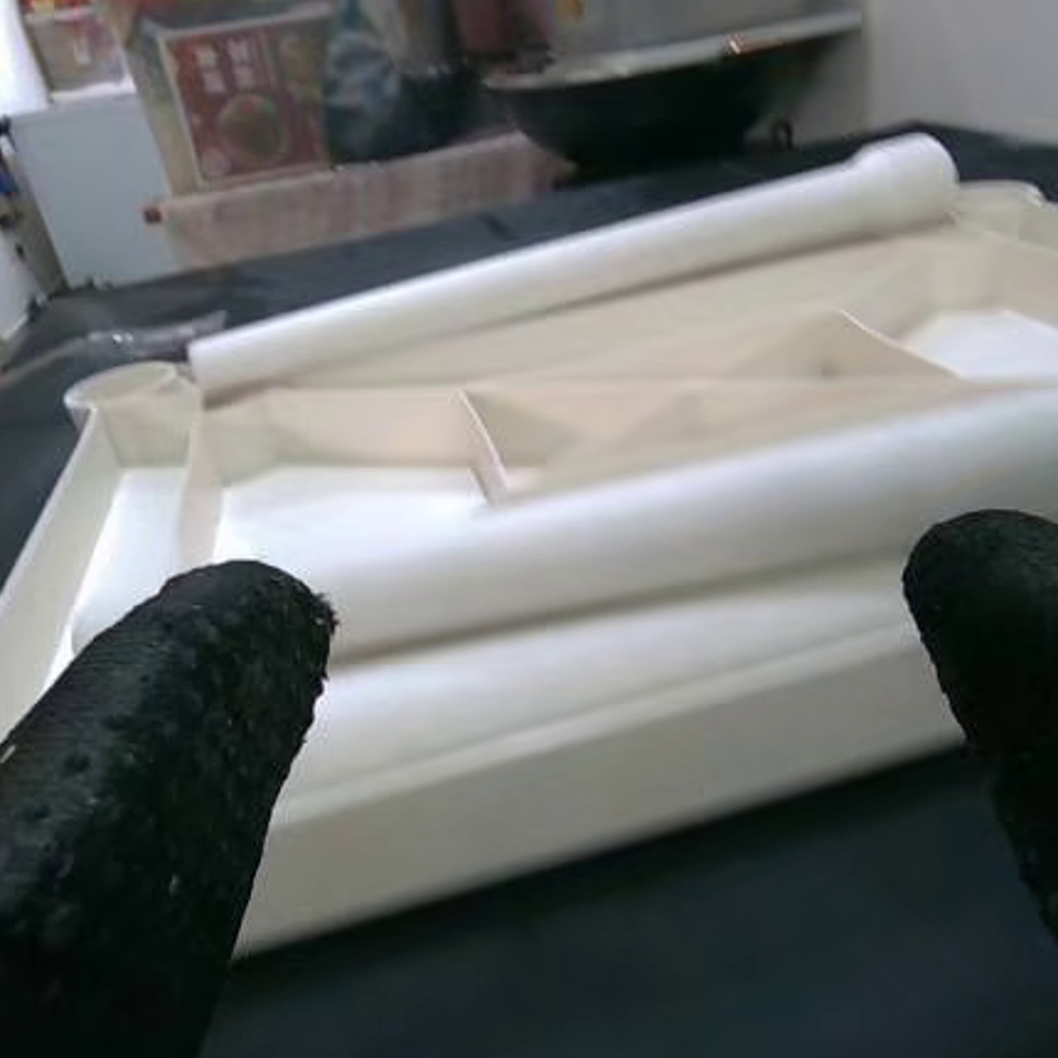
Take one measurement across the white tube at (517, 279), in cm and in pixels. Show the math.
Physical size ≈ 39.2 cm
Edges: (190, 361), (952, 171)
Size in pixels = √((952 - 190)² + (361 - 171)²) = 785 px
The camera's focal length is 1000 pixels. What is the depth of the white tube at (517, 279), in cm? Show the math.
Distance from the camera = focal length · physical size / size in pixels = 1000 · 39.2 / 785 = 49.9 cm
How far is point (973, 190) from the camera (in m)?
0.56
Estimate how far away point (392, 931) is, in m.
0.21
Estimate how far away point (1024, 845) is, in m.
0.08
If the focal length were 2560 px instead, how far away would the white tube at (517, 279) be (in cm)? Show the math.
Distance from the camera = focal length · physical size / size in pixels = 2560 · 39.2 / 785 = 127.8 cm
